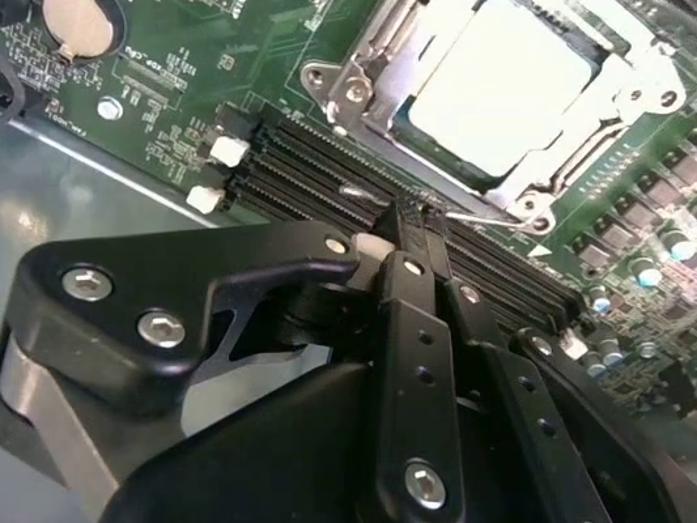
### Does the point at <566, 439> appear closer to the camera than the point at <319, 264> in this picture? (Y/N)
Y

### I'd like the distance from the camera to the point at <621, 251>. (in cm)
18.9 centimetres

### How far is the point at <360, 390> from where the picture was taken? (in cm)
8.2 centimetres

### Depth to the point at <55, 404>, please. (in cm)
6.9 centimetres

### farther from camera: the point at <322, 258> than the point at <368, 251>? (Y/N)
N

